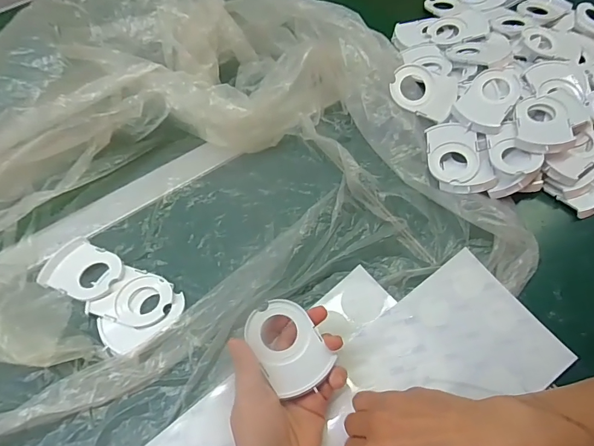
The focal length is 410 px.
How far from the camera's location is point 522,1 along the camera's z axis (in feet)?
1.872

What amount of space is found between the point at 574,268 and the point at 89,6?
1.905ft

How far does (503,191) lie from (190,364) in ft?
1.164

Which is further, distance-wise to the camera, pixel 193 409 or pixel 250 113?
pixel 250 113

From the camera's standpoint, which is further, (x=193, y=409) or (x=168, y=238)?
(x=168, y=238)

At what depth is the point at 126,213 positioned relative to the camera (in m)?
0.481

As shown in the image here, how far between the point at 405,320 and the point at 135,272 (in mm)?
268

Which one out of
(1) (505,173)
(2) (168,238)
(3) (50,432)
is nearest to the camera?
(3) (50,432)

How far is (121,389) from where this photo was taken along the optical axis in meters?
0.367

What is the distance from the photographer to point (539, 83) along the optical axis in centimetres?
46.1

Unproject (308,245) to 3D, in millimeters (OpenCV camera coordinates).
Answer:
(13, 24, 416)

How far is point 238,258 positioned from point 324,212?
100 millimetres

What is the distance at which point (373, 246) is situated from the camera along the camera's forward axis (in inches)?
15.90

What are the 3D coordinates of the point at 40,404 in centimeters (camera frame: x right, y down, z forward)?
(-21.1, 15.3, 36.2)

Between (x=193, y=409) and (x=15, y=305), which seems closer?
(x=193, y=409)

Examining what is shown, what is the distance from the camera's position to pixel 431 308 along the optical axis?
14.54 inches

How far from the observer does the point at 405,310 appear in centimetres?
37.5

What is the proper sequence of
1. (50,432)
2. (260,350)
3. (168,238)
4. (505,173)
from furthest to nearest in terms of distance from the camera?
(168,238) > (505,173) > (50,432) > (260,350)

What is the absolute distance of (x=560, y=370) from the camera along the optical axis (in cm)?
32.4

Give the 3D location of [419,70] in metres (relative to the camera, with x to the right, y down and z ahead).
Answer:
(0.143, -0.171, 0.481)

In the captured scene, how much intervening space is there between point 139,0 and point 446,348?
491 mm

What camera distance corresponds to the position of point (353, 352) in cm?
36.3

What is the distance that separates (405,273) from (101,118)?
343 millimetres
